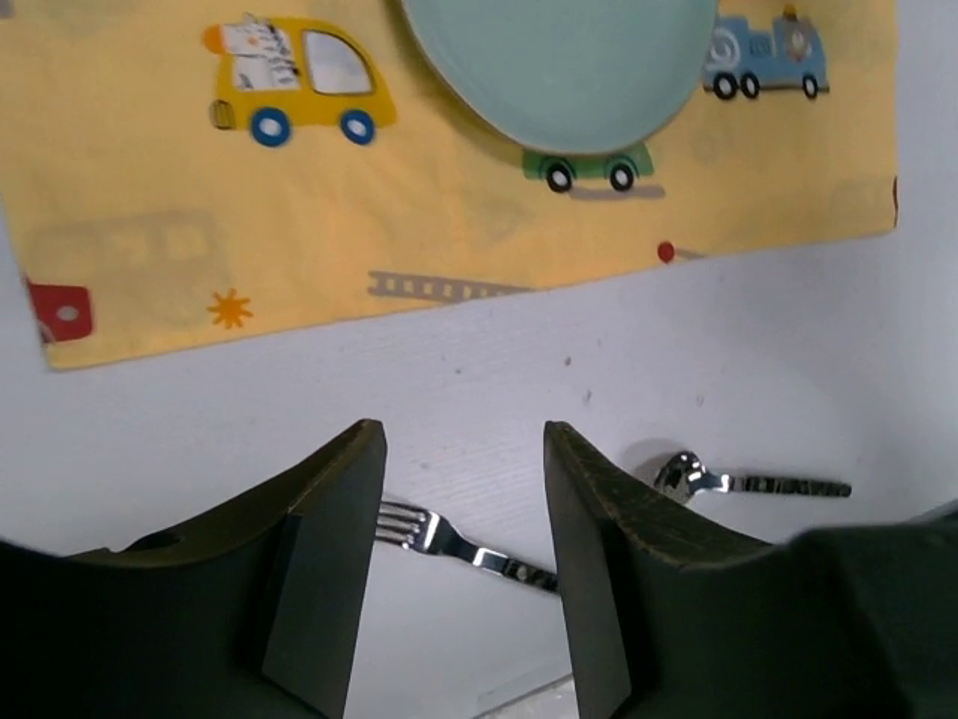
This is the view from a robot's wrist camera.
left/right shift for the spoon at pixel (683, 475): Right: 138 millimeters
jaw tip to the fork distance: 197 millimeters
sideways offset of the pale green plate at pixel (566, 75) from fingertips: Right: 53 millimeters
